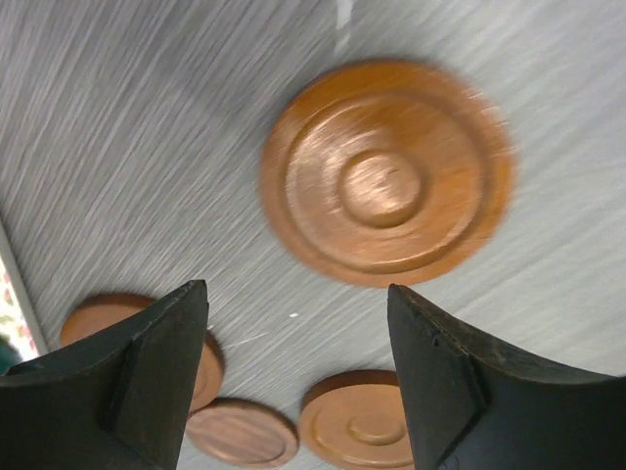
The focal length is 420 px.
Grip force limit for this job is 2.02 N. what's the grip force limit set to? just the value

2.02 N

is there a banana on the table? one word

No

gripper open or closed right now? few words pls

Open, fingers apart

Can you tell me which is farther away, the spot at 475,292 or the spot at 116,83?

spot at 475,292

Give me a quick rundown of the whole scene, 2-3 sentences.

Four round brown wooden-looking discs lie on a grey streaked surface, one near the middle top and three along the bottom. Two dark gripper fingers reach in from the bottom edge with nothing between their tips but the surface and part of the discs. Part of a whitish item with some green shows at the left edge.

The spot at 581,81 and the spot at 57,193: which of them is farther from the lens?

spot at 57,193

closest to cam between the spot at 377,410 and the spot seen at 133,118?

spot seen at 133,118

